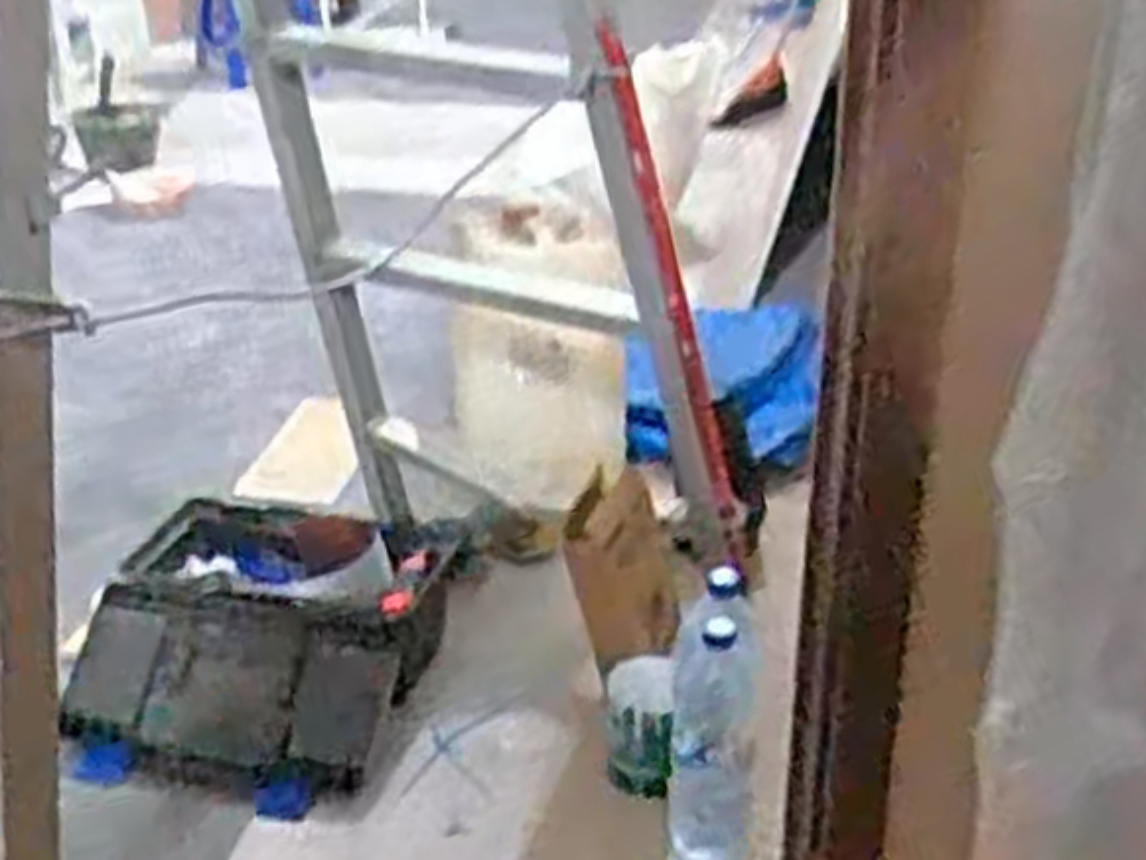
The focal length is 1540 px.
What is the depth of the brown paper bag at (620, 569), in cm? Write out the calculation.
Edge pixels: (601, 468), (657, 653)
Physical span ≈ 23.6 cm
Span in pixels = sqrt((657 - 601)^2 + (653 - 468)^2) = 193 px
Depth = focal length * physical span / span in pixels = 1540 * 23.6 / 193 = 188.3 cm
